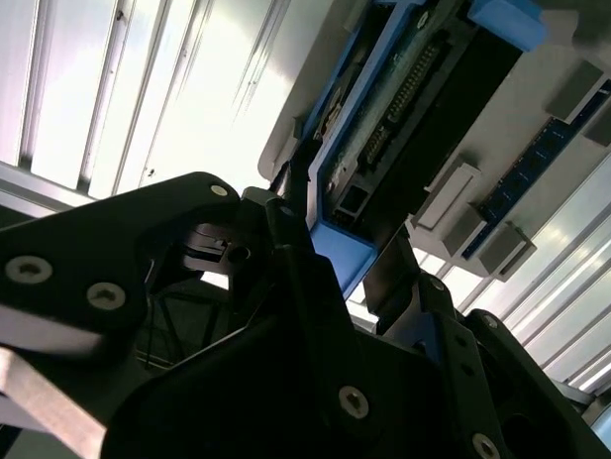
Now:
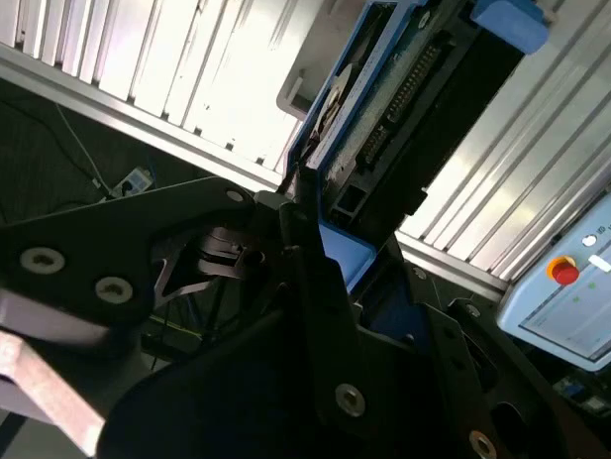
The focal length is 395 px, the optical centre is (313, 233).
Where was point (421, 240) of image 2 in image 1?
hidden
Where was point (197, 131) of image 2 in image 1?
hidden
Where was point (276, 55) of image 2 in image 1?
[259, 89]
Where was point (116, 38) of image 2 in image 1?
out of view
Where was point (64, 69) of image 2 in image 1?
out of view
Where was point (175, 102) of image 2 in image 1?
[99, 165]
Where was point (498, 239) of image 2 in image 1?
[586, 341]
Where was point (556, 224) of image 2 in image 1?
out of view
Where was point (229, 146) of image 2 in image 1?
hidden
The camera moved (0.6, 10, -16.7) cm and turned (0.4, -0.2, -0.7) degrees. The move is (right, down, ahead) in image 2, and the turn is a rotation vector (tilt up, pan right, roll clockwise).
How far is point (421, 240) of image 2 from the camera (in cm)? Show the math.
In image 1: hidden, so can't triangulate
Depth by eye ≈ 53.7 cm
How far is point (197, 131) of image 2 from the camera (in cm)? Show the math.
In image 1: hidden, so can't triangulate
Depth by eye ≈ 46.2 cm
